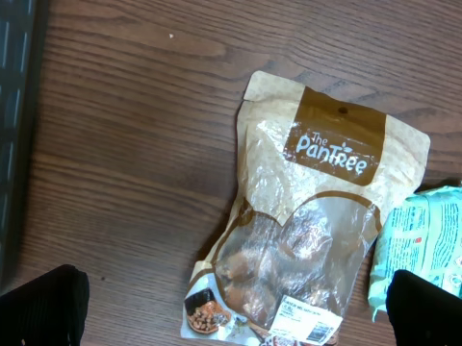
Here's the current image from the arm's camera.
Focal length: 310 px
(1) What's the approach-axis offset to the teal packet at (423, 236) from the fingertips?
1: 5.3 inches
2: 3.5 inches
Solution: 1
(2) What's the approach-axis offset to the tan-and-brown snack pouch at (332, 159) from the fingertips?
1: 17.5 inches
2: 5.6 inches
3: 9.9 inches
4: 3.2 inches
Solution: 2
(3) What's the approach-axis offset to the white label at (306, 323) from the fingertips?
1: 3.9 inches
2: 7.3 inches
3: 13.4 inches
4: 24.8 inches
Solution: 1
(4) To center the white label at (306, 323) on the gripper's axis, what sideways and vertical motion is required?
1: 2.3 inches to the right / 5.7 inches up
2: 2.3 inches to the right / 5.7 inches down
3: 2.3 inches to the left / 5.7 inches up
4: 2.3 inches to the left / 5.7 inches down
Solution: 2
(5) how far sideways is the teal packet at (423, 236) from the tool tip
1: 6.1 inches to the right
2: 6.1 inches to the left
Solution: 1
(6) What lateral correction lines the TCP up with the tan-and-brown snack pouch at (332, 159)?
1: 2.9 inches to the left
2: 2.9 inches to the right
Solution: 2
